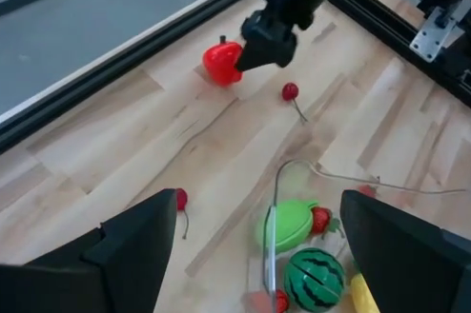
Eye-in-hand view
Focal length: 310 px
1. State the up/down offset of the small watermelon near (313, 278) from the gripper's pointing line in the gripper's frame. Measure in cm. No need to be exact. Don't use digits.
seventeen centimetres down
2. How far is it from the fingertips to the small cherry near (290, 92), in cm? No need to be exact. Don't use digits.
thirty-seven centimetres
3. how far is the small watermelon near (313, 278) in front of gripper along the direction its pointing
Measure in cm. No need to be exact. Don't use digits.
fourteen centimetres
